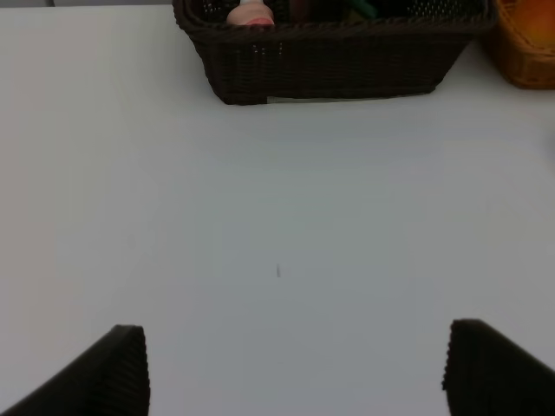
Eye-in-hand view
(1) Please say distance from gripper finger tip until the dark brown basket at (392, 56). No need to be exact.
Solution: 44 cm
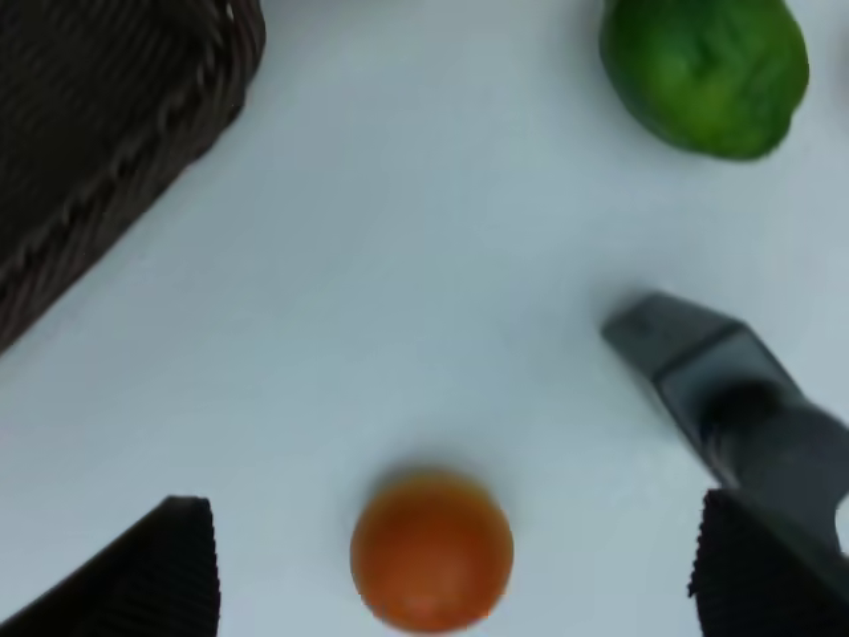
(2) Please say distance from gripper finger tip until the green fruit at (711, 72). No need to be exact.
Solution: 20 cm
